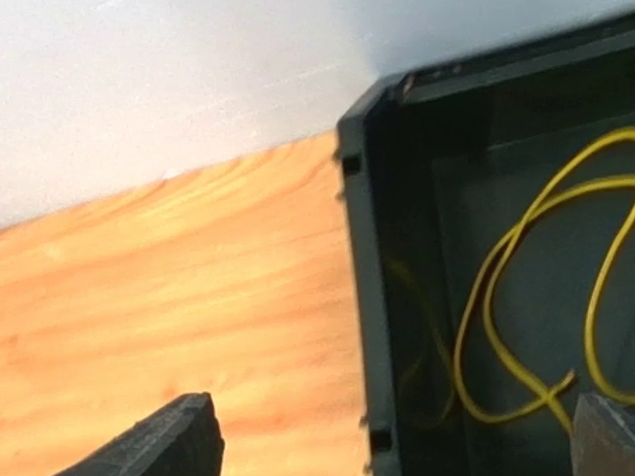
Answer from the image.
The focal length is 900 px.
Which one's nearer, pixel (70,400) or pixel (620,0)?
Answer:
Pixel (620,0) sits closer.
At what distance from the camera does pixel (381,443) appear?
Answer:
It's roughly 0.262 m from the lens.
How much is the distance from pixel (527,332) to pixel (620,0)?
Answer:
Around 0.124 m.
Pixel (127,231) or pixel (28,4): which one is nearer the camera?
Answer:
The nearer one is pixel (28,4).
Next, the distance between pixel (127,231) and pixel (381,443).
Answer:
About 0.200 m.
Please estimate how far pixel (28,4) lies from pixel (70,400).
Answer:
Just about 0.193 m.
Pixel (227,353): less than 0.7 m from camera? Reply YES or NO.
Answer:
YES
